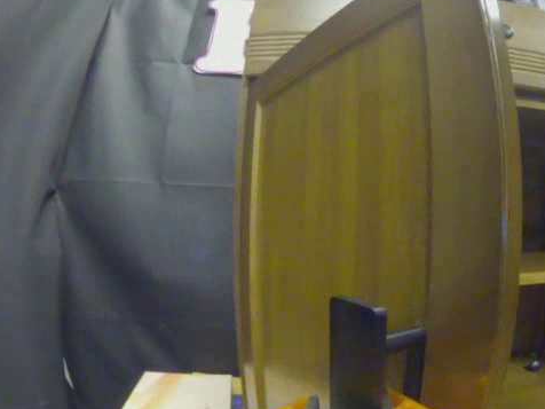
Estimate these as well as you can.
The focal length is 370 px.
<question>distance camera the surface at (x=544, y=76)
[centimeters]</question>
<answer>about 34.7 cm</answer>
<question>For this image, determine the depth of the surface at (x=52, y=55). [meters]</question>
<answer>about 0.884 m</answer>
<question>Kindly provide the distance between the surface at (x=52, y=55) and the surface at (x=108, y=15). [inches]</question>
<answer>about 14.6 in</answer>
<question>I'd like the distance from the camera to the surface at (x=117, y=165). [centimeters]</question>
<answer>about 101.6 cm</answer>
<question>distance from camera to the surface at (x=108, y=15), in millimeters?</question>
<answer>about 1114 mm</answer>
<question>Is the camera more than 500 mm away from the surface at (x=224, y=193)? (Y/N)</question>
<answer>Y</answer>
